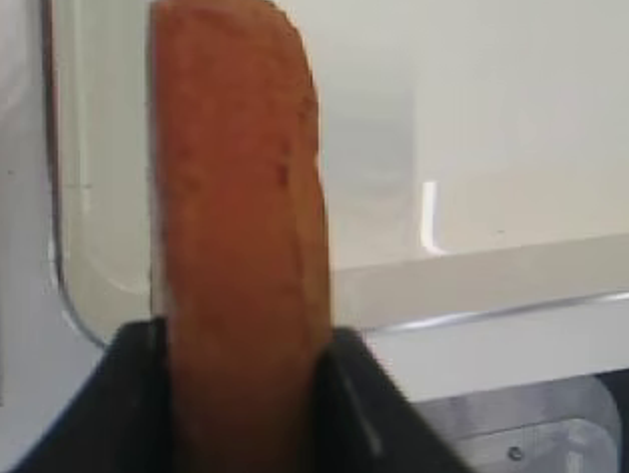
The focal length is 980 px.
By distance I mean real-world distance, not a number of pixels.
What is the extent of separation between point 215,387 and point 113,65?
0.15 m

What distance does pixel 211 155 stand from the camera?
102 mm

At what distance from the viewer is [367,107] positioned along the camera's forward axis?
0.874 ft

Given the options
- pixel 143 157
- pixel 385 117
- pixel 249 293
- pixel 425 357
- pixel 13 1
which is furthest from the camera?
pixel 425 357

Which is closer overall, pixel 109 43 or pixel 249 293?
pixel 249 293

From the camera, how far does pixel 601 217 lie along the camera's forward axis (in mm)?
307

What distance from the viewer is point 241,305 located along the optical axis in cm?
9.9

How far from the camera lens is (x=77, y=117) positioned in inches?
9.31

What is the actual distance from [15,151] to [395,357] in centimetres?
12.8

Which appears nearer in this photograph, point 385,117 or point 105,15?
point 105,15

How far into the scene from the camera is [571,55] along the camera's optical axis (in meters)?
0.28

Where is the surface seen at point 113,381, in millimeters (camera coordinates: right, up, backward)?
(-20, -15, -100)

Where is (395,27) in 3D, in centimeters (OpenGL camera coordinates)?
(2.2, 5.6, -26.2)

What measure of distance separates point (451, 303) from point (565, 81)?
0.07m

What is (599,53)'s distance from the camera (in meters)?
0.29

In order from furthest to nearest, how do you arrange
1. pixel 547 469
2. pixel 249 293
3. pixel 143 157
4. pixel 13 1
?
1. pixel 547 469
2. pixel 143 157
3. pixel 13 1
4. pixel 249 293

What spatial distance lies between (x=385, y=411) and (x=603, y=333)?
0.24 metres

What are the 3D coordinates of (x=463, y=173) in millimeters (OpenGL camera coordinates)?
(42, 18, -284)

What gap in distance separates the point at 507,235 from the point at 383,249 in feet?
0.13

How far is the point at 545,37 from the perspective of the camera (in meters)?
0.28

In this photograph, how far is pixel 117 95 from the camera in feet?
0.79

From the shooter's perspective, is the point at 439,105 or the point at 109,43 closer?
the point at 109,43
